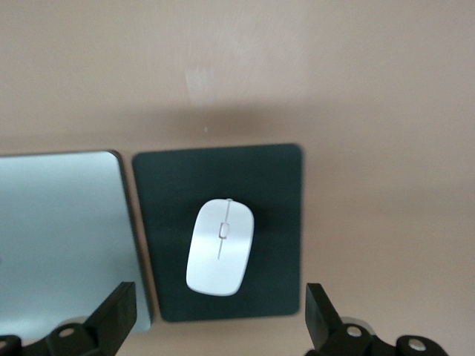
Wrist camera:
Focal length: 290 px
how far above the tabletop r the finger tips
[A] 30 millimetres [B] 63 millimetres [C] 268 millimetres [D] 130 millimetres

[D]

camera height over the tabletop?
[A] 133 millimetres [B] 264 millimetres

[B]

